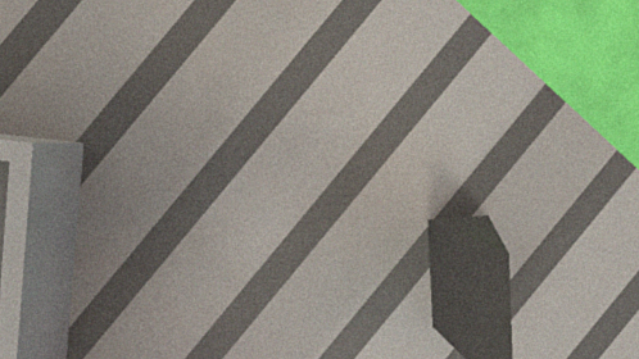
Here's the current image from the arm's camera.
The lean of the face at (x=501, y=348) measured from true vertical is 0°.
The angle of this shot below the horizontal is 84°.
